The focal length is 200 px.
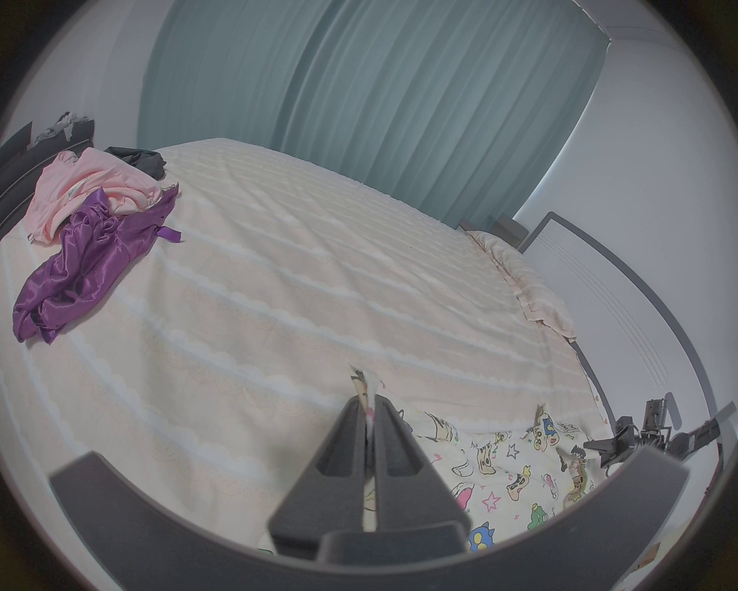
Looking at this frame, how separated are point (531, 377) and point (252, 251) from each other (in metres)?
0.59

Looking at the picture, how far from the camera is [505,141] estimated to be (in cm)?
96.2

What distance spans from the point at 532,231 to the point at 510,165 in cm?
51.2

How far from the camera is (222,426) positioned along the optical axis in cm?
12.0

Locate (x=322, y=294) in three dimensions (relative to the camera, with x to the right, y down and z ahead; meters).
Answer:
(-0.063, -0.001, 0.273)

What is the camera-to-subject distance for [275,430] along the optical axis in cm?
13.8

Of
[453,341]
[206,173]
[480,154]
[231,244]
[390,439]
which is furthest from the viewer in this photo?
[480,154]

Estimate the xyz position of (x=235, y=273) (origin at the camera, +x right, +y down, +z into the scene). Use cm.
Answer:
(-17.4, -2.9, 23.3)

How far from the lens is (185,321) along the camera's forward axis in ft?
0.53

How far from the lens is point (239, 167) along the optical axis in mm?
510

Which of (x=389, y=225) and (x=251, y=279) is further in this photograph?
(x=389, y=225)

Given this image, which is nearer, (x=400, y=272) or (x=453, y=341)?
(x=453, y=341)

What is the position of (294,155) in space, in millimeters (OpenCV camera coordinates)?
(-471, -906, 1079)

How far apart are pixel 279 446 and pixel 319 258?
0.891 feet

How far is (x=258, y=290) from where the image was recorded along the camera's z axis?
0.23m

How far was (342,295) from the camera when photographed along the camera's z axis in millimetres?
286

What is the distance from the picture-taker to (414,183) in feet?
3.90

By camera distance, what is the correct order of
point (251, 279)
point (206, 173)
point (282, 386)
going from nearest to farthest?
point (282, 386) < point (251, 279) < point (206, 173)

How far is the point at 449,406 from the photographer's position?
22.3 cm

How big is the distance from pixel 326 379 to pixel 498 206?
1.72 meters

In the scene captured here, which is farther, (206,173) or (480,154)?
(480,154)

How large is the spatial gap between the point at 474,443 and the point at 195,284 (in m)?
0.37

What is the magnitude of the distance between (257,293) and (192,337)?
92mm
